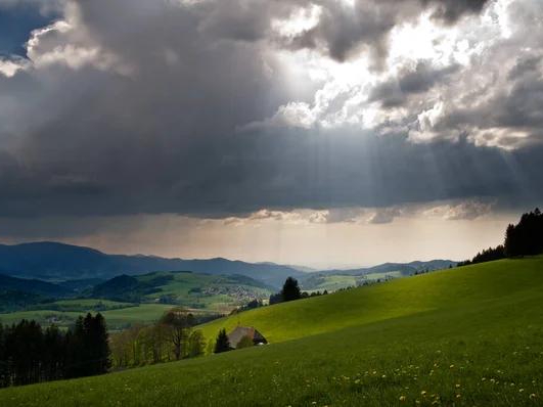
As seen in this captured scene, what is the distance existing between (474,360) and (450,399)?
707 centimetres

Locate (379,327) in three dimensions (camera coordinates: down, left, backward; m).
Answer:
(17.40, -15.21, -54.75)

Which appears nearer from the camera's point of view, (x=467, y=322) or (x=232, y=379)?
(x=232, y=379)

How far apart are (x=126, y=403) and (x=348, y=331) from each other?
46.6m

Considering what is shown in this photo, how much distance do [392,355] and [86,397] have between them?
646 inches

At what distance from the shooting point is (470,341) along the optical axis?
2461cm

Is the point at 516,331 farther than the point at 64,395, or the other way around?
the point at 516,331

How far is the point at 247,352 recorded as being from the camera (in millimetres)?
50009

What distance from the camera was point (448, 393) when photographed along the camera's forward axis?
36.2ft

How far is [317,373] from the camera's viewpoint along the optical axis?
18509 millimetres

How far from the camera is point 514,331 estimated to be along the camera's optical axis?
27.3 metres

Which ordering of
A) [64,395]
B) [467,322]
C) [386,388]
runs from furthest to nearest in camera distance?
1. [467,322]
2. [64,395]
3. [386,388]

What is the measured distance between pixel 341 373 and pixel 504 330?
65.3 ft

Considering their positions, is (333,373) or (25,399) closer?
(333,373)

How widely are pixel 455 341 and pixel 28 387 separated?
33.0m

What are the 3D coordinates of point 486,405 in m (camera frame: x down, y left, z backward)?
(4.84, -5.15, -9.31)

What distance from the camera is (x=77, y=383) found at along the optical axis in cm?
2716

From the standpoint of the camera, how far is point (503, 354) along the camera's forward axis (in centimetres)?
1731

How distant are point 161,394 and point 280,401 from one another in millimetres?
7230

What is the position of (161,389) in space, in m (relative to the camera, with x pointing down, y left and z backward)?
(9.23, 5.48, -19.75)

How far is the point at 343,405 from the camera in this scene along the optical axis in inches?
457

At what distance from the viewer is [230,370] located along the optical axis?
25020 millimetres

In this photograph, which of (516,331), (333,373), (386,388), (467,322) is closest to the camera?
(386,388)
